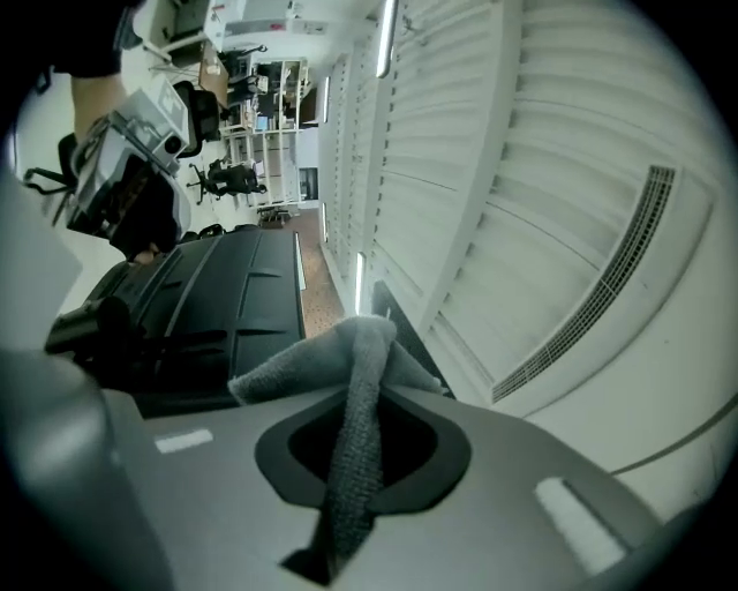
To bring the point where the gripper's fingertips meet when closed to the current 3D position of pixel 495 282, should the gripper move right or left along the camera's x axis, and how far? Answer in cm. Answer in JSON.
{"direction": "right", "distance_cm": 88.2}

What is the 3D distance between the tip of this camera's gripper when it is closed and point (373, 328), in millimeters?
34

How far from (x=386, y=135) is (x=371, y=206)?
1.043 meters

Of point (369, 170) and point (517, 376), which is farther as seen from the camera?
point (369, 170)

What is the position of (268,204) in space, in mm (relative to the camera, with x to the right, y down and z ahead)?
(-2920, -2594, 4187)

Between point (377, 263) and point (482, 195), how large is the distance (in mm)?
2062

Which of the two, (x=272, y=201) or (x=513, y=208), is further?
(x=272, y=201)

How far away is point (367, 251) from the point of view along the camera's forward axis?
3.054 m

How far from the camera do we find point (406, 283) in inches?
85.04

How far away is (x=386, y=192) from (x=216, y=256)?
2.356m

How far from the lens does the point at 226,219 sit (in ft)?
10.249

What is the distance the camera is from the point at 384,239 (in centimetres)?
253.0

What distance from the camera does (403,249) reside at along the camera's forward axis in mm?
2110

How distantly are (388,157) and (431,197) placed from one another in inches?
44.30

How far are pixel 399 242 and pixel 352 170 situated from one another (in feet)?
7.935

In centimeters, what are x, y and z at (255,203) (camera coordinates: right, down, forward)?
(-327.8, -262.6, 406.2)

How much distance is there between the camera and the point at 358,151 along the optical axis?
110.02 inches

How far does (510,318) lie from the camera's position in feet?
3.283

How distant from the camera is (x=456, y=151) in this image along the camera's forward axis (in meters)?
1.075

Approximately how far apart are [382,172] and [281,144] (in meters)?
3.499

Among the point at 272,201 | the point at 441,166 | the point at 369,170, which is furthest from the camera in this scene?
the point at 272,201

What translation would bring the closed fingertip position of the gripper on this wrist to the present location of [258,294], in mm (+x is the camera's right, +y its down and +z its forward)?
(-213, -56, 201)

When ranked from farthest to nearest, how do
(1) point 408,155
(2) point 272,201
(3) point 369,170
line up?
(2) point 272,201 → (3) point 369,170 → (1) point 408,155

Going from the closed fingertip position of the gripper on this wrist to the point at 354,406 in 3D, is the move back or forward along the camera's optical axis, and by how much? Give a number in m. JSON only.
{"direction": "back", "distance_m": 0.021}

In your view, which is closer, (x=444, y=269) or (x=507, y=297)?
(x=507, y=297)

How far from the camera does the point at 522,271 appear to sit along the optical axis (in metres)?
0.874

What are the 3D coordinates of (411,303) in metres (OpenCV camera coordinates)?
(0.496, 0.083, 2.126)
